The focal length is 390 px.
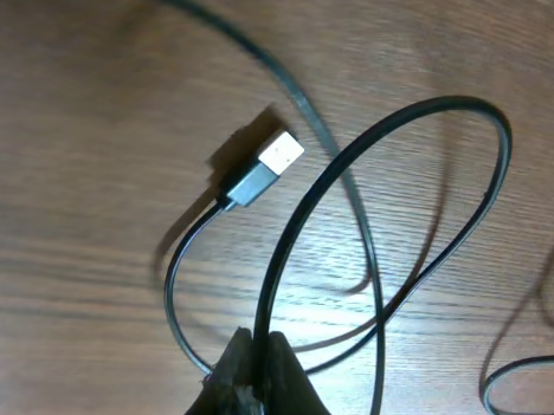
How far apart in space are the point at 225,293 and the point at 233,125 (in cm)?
7.3

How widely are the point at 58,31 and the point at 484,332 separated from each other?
0.235 metres

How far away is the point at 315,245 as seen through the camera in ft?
0.525

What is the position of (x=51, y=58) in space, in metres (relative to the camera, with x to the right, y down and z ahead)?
(-0.066, -0.043, 0.109)

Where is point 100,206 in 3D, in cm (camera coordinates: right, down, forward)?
(-6.3, 0.0, 13.3)

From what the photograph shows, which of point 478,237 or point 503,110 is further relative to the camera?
point 478,237

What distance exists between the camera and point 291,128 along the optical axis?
0.134m

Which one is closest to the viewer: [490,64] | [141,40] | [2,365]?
[141,40]

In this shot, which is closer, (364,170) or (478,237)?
(364,170)

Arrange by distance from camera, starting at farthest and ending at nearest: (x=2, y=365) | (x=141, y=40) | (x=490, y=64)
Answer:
(x=2, y=365), (x=490, y=64), (x=141, y=40)

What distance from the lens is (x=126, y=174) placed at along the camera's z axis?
5.10 inches

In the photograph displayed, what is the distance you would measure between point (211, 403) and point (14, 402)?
6.62 inches

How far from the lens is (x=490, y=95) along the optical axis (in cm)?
14.3

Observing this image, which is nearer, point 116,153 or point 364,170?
point 116,153

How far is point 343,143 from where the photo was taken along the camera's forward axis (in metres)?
0.140

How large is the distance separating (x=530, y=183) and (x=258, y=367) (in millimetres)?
148

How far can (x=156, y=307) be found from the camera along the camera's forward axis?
0.525ft

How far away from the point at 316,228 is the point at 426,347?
0.345 feet

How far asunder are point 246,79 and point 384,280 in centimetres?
10.9

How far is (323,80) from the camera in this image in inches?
5.04

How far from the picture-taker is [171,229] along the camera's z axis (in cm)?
14.3

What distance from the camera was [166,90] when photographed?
11.9 centimetres

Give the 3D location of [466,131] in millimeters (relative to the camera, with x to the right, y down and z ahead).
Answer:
(72, -29, 148)
